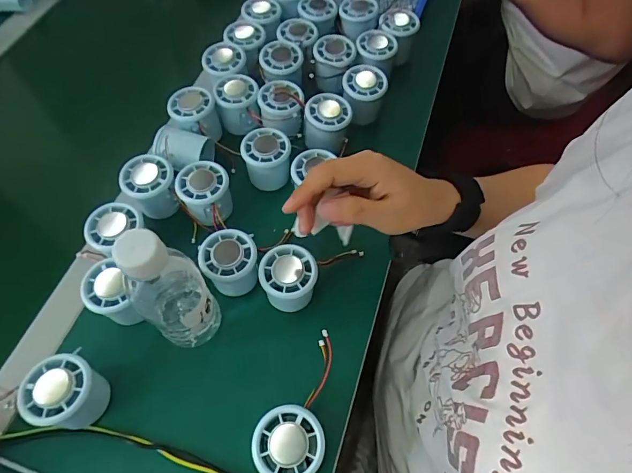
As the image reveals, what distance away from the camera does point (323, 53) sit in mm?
527

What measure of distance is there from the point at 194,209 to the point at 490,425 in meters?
0.35

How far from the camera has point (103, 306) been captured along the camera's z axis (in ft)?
1.23

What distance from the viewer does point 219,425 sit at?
38.3 centimetres

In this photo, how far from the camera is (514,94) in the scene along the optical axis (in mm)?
767

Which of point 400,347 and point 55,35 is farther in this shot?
point 55,35

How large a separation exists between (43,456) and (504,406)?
0.39 m

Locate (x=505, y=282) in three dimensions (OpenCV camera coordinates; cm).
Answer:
(13.5, 3.3, 28.8)

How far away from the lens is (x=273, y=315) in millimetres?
427

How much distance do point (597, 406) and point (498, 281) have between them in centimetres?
10.9

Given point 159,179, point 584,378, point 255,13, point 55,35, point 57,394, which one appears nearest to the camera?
point 584,378

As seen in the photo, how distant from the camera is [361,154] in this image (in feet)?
1.04

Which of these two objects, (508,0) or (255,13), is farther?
(508,0)

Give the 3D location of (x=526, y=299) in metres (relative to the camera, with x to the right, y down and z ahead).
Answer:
(0.139, 0.042, 0.267)

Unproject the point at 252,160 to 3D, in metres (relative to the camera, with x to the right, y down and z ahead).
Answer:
(-0.072, -0.087, 0.459)

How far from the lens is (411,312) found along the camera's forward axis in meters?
0.51

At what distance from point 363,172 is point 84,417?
1.113 ft

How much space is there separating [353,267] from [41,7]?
0.74 metres

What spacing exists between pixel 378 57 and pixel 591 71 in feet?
1.45

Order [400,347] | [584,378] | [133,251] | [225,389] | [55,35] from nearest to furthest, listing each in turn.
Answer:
1. [584,378]
2. [133,251]
3. [225,389]
4. [400,347]
5. [55,35]

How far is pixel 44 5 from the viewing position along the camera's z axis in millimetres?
716

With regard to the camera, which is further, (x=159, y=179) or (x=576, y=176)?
(x=159, y=179)

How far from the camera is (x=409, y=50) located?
589 mm
